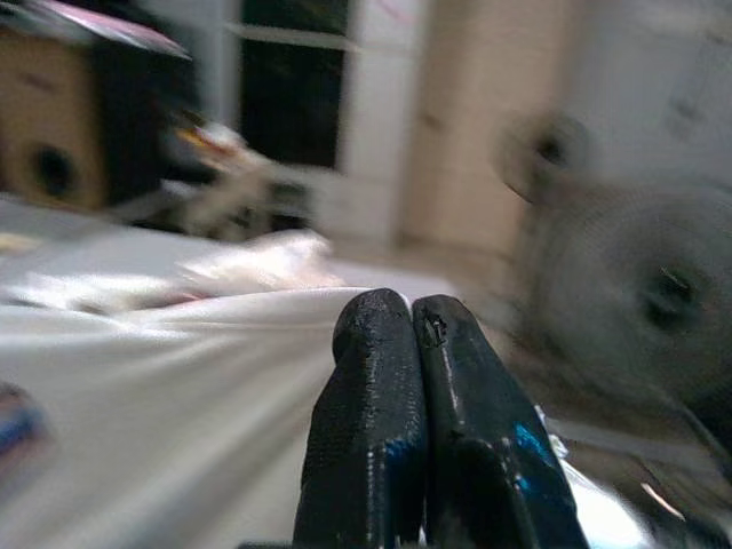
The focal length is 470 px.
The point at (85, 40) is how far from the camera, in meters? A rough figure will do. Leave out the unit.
0.86

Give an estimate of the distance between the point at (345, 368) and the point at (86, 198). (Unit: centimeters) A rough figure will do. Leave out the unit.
103

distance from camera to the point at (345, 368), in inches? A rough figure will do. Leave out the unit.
3

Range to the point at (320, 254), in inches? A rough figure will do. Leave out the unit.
35

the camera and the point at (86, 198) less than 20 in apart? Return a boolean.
false

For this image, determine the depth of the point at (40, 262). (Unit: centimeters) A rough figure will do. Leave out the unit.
78

